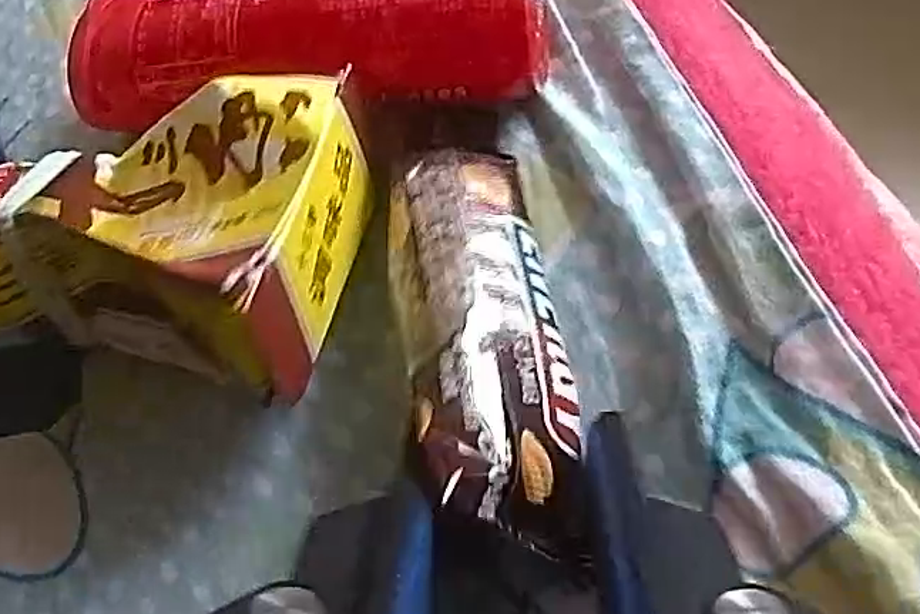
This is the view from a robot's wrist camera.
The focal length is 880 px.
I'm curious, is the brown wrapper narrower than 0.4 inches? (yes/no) no
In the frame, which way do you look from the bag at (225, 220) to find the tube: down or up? up
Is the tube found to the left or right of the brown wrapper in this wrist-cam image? left
